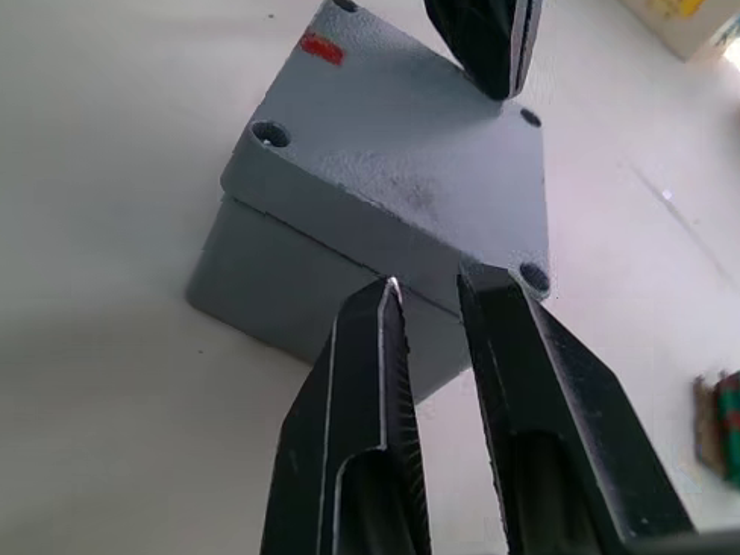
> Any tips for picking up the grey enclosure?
Grip it by opposite sides of the lower body rather than just the top part, in case the two halves aren't fastened together.
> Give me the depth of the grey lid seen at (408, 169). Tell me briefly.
I'd estimate 12.0 centimeters.
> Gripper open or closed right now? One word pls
Open
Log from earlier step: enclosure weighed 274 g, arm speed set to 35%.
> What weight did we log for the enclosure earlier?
The enclosure was logged at 274 g.
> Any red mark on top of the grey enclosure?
Yes, there's a red mark near one edge of its top face.
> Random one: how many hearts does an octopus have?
Three hearts
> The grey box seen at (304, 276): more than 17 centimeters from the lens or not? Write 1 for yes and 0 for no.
0
